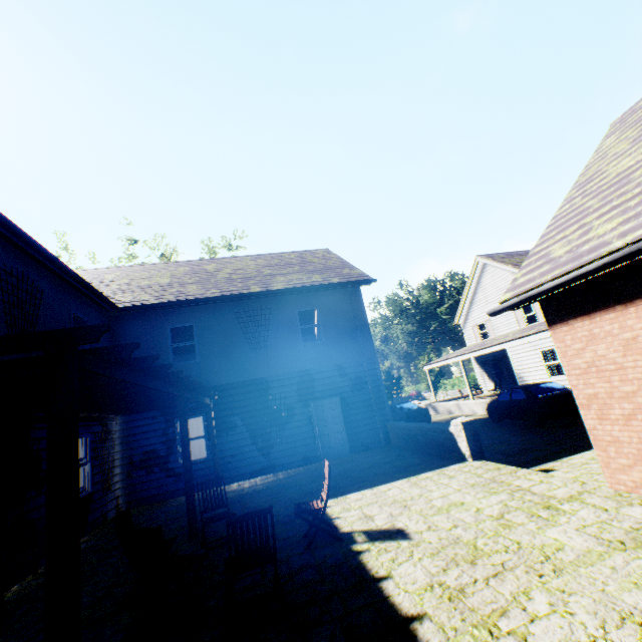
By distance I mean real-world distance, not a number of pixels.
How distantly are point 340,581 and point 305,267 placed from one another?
13942 mm

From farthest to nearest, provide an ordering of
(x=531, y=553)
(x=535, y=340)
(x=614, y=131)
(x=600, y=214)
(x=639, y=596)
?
(x=535, y=340) > (x=614, y=131) > (x=600, y=214) > (x=531, y=553) > (x=639, y=596)

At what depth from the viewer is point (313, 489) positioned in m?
8.44

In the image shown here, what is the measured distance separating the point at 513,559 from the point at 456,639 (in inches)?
55.8

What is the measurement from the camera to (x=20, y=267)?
730 cm

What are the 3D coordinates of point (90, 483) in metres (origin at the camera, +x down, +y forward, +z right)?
(4.53, 8.97, -6.43)

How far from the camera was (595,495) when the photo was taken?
485 cm

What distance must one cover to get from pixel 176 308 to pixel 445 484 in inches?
431

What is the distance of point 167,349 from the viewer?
39.9 feet

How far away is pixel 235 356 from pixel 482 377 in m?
24.6

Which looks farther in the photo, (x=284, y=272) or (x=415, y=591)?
(x=284, y=272)

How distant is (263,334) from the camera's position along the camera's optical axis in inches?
513

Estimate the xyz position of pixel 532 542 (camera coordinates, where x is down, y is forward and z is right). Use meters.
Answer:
(2.71, 3.94, 2.59)

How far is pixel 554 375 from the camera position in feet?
55.6

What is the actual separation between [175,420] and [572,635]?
38.1ft

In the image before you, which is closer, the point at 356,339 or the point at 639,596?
the point at 639,596

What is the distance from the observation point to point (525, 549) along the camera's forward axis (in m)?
3.82

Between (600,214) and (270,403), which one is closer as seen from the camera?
(600,214)

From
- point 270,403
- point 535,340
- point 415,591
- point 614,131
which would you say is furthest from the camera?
point 535,340

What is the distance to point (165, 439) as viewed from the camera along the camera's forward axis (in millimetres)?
11312

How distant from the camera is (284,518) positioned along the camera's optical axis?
6.64m

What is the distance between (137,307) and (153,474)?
595 centimetres

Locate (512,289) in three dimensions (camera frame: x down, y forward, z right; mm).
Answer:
(-607, 6168, 3672)
